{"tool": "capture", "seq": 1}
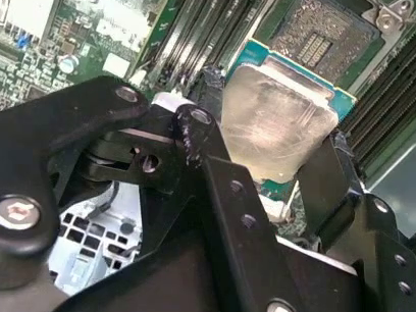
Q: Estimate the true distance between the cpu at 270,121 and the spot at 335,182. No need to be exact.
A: 3 centimeters
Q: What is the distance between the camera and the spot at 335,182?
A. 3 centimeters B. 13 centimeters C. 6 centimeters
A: B.
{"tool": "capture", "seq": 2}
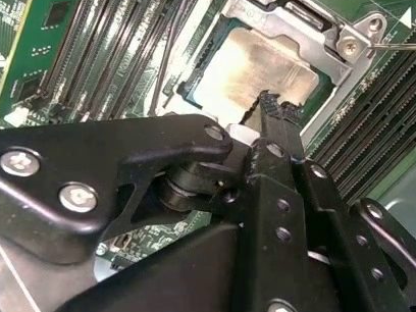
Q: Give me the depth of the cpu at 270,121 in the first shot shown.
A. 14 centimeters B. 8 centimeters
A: A.
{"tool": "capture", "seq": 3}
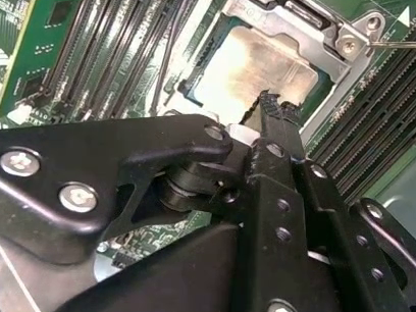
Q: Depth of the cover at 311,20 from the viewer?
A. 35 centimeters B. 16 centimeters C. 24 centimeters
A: B.
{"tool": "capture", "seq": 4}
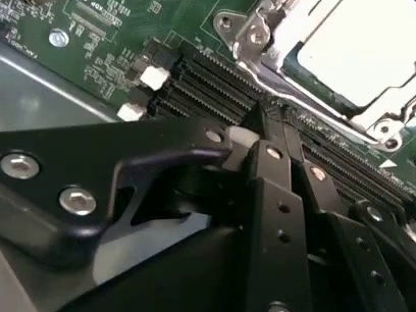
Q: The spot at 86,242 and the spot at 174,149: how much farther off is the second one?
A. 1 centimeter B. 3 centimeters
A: B.
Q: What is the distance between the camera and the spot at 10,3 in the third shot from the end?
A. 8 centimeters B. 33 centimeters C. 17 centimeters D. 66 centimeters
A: C.
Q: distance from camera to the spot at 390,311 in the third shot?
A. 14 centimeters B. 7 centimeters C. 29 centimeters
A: B.
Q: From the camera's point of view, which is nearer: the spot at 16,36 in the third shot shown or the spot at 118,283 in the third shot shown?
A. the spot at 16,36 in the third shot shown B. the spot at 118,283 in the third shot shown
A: B.
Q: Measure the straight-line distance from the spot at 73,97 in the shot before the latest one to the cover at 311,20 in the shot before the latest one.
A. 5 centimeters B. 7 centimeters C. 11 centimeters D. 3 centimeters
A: C.
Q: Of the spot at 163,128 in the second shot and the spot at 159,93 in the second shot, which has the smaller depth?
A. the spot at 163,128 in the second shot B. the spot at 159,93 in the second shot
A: A.
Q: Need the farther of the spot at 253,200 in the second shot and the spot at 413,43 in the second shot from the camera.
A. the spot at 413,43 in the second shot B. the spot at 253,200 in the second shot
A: A.
